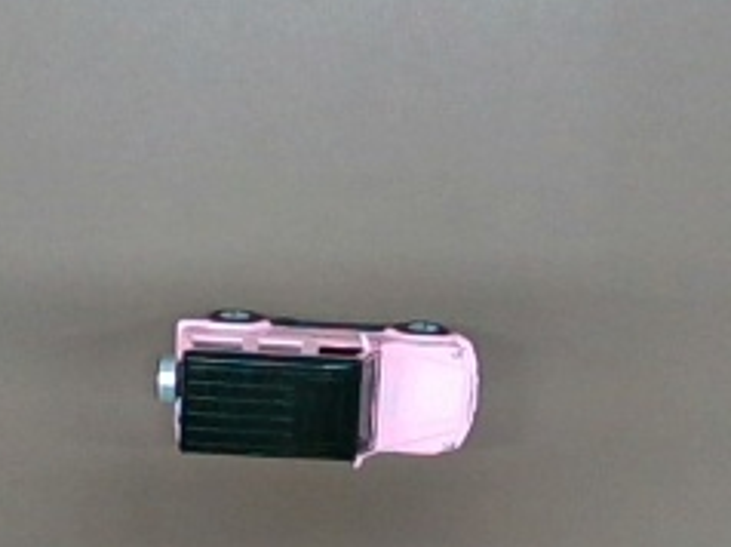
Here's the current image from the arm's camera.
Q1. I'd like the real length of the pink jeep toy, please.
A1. Estimated 0.128 m.

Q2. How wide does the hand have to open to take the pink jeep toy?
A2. Approximately 0.053 m.

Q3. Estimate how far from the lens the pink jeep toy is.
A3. Roughly 0.459 m from the viewpoint.

